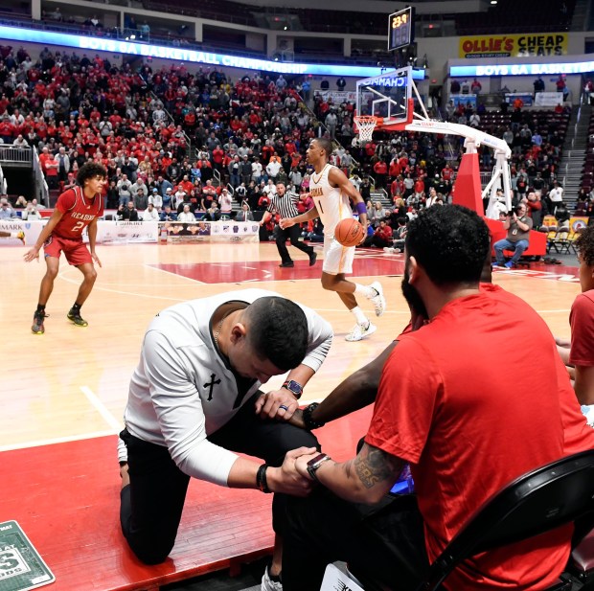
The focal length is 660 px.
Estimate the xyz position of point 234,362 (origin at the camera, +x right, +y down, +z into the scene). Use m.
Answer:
(-0.21, 0.22, 2.17)

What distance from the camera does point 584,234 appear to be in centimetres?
302

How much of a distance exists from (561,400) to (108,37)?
1246 inches

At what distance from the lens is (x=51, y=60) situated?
26047mm

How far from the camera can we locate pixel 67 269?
11688 mm

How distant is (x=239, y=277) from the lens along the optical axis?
1085cm

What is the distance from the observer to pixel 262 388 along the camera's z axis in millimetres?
5086

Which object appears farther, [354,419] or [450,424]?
[354,419]

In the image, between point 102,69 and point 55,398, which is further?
point 102,69

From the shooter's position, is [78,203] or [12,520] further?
[78,203]

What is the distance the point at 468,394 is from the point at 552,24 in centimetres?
3931

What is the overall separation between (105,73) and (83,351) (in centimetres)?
2410

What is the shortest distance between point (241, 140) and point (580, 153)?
49.6 feet

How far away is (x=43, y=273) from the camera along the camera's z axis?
35.3 ft

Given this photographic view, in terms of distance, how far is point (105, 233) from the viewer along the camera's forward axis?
1697 centimetres

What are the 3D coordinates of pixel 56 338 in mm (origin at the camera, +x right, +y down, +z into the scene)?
(-2333, 418, 6367)

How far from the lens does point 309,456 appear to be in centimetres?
197

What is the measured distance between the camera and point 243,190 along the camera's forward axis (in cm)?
2225

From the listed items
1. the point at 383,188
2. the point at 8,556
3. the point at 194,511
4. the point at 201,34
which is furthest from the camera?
the point at 201,34

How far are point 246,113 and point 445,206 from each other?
28.4 m

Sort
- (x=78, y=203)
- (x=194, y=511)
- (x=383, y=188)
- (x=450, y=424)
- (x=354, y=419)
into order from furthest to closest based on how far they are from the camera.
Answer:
(x=383, y=188) → (x=78, y=203) → (x=354, y=419) → (x=194, y=511) → (x=450, y=424)

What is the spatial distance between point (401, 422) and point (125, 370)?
4.10 m

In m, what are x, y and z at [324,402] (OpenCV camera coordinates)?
(0.11, 0.41, 2.54)
